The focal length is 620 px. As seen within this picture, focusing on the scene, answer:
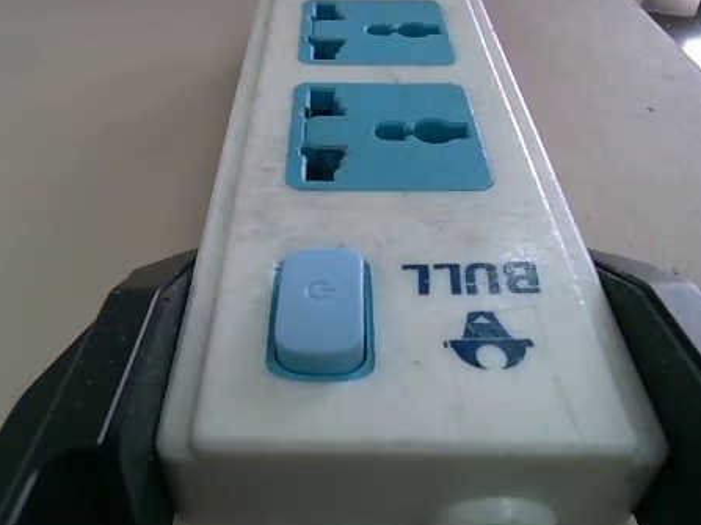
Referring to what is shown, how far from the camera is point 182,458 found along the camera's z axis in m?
0.065

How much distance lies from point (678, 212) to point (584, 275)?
0.080 meters

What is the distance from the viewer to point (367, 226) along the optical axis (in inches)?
3.41

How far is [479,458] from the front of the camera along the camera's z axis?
0.066 metres

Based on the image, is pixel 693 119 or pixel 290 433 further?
pixel 693 119

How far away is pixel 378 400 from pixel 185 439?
0.069ft

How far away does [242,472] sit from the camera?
6.7cm

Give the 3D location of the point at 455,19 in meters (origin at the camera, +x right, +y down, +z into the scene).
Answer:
(0.024, -0.056, 0.139)

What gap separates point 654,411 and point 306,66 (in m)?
0.087

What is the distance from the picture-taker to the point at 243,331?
74mm

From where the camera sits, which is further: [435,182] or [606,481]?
[435,182]

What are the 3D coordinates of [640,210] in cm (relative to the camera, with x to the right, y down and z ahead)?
(6.7, -1.2, 14.6)

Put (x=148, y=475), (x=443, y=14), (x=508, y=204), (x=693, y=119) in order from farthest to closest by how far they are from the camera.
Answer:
(x=693, y=119) → (x=443, y=14) → (x=508, y=204) → (x=148, y=475)

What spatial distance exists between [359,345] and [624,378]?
0.030 meters

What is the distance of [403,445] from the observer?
6.6 centimetres

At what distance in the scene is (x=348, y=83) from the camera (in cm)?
11.6

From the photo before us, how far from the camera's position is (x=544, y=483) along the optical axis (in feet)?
0.226

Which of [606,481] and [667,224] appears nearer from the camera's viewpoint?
[606,481]

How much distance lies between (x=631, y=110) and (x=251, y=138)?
123 mm

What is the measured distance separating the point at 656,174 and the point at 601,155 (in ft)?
0.045

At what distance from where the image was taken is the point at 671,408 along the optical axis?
0.068 m

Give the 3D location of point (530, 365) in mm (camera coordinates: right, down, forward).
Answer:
(21, 12, 72)

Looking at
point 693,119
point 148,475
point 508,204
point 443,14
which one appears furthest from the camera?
point 693,119
